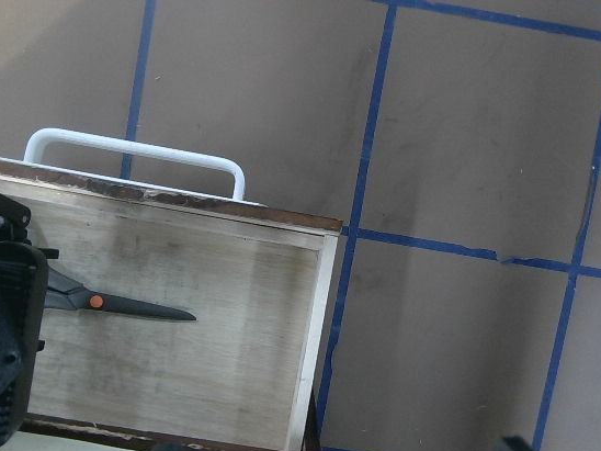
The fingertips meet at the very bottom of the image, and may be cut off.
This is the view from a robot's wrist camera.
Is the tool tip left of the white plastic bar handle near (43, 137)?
no
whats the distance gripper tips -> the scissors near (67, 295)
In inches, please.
The gap is 12.5 in.
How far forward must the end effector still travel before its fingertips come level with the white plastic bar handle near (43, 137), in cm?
The white plastic bar handle near (43, 137): 23.1 cm.
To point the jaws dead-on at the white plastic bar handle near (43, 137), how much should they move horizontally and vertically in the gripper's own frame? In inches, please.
Shift 8.0 in to the left and 5.1 in up.
